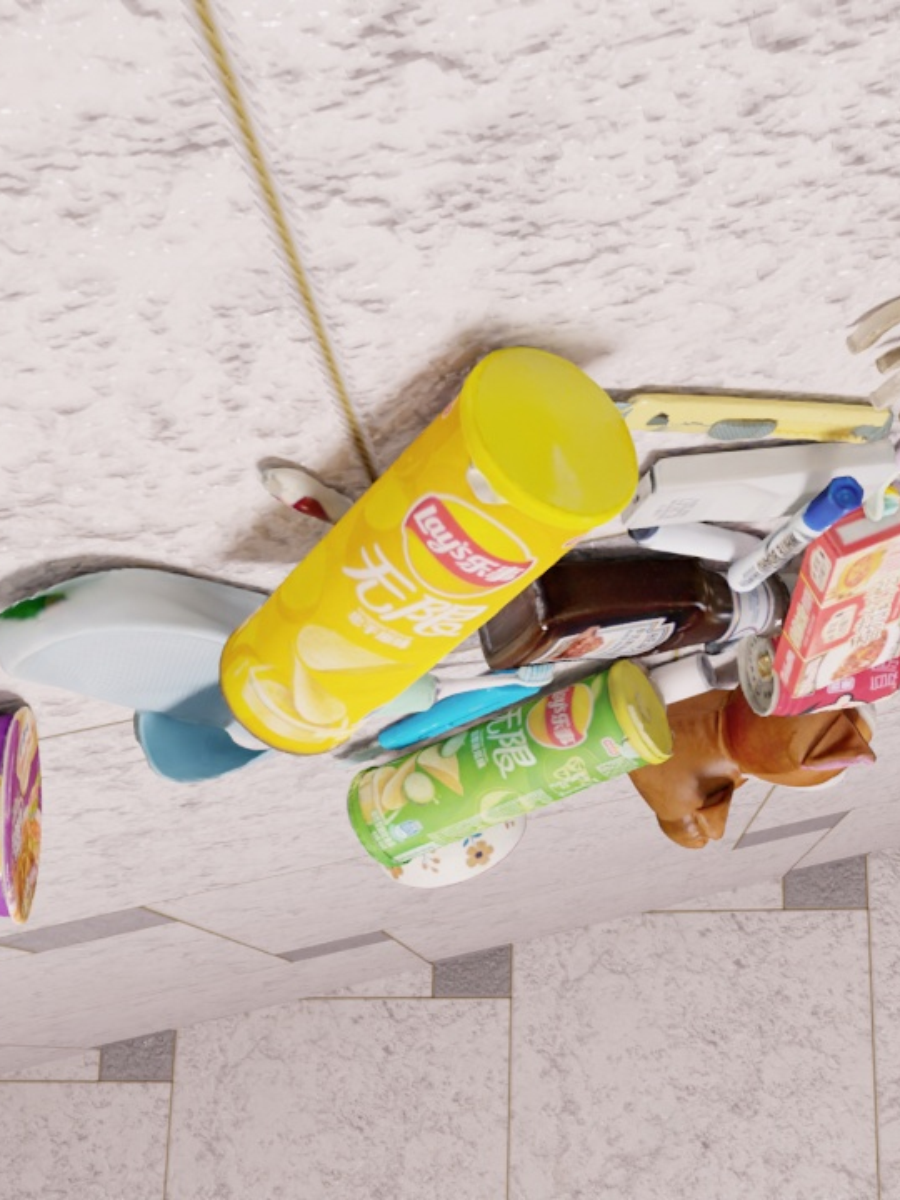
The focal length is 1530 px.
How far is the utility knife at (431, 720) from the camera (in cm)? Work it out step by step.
Edges: (335, 758), (551, 665)
Physical span parallel to the image plane ~ 15.5 cm
Apparent span = sqrt((551 - 335)**2 + (758 - 665)**2) = 235 px
Depth = focal length * physical span / apparent span = 1530 * 15.5 / 235 = 100.9 cm
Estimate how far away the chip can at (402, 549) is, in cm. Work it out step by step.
Edges: (600, 385), (252, 734)
Physical span parallel to the image plane ~ 19.3 cm
Apparent span = sqrt((600 - 252)**2 + (734 - 385)**2) = 493 px
Depth = focal length * physical span / apparent span = 1530 * 19.3 / 493 = 59.9 cm
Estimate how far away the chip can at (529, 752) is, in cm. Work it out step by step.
Edges: (354, 832), (664, 704)
Physical span parallel to the image plane ~ 22.2 cm
Apparent span = sqrt((664 - 354)**2 + (832 - 704)**2) = 335 px
Depth = focal length * physical span / apparent span = 1530 * 22.2 / 335 = 101.4 cm
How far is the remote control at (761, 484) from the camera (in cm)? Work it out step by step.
Edges: (637, 494), (897, 475)
Physical span parallel to the image plane ~ 12.0 cm
Apparent span = sqrt((897 - 637)**2 + (494 - 475)**2) = 261 px
Depth = focal length * physical span / apparent span = 1530 * 12.0 / 261 = 70.3 cm
